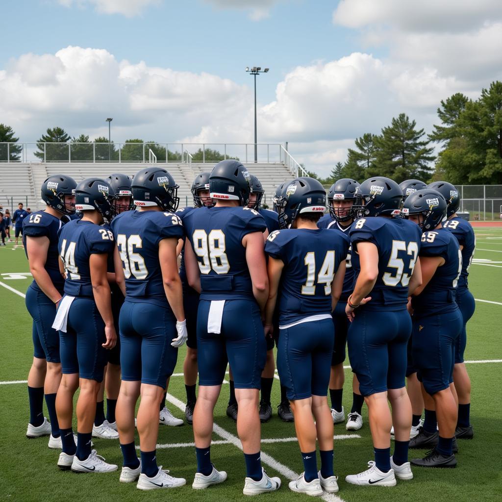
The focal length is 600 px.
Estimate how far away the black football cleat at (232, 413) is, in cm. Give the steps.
Edges: (235, 402), (234, 421)
Actual span ≈ 18.7 cm
Span in pixels = sqrt((235 - 234)^2 + (421 - 402)^2) = 19 px
Depth = focal length * actual span / span in pixels = 600 * 18.7 / 19 = 590.5 cm
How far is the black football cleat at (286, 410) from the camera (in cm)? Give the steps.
Edges: (281, 401), (287, 422)
Actual span ≈ 21.9 cm
Span in pixels = sqrt((287 - 281)^2 + (422 - 401)^2) = 22 px
Depth = focal length * actual span / span in pixels = 600 * 21.9 / 22 = 597.3 cm
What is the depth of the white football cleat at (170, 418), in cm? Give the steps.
Edges: (161, 409), (181, 425)
Actual span ≈ 24.7 cm
Span in pixels = sqrt((181 - 161)^2 + (425 - 409)^2) = 26 px
Depth = focal length * actual span / span in pixels = 600 * 24.7 / 26 = 570.0 cm
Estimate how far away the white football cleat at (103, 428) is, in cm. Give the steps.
Edges: (91, 432), (117, 432)
Actual span ≈ 23.9 cm
Span in pixels = 117 - 91 = 26 px
Depth = focal length * actual span / span in pixels = 600 * 23.9 / 26 = 551.5 cm
